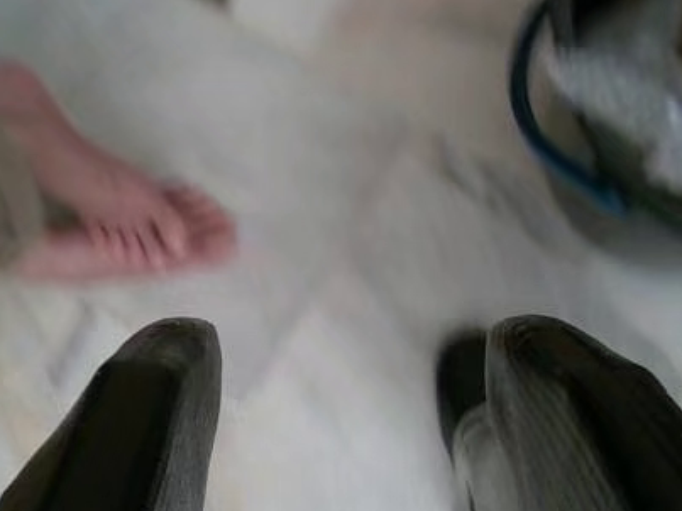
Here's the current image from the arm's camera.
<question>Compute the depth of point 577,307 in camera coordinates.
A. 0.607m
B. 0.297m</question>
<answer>A. 0.607m</answer>
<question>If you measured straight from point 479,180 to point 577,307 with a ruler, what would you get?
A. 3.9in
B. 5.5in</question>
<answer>B. 5.5in</answer>
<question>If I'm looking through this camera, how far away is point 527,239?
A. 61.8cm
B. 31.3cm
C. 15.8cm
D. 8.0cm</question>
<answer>A. 61.8cm</answer>
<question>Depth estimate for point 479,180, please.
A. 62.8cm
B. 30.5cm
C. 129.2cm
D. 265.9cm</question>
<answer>A. 62.8cm</answer>
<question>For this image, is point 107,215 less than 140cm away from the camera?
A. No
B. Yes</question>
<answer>B. Yes</answer>
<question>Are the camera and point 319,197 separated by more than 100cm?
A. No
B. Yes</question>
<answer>A. No</answer>
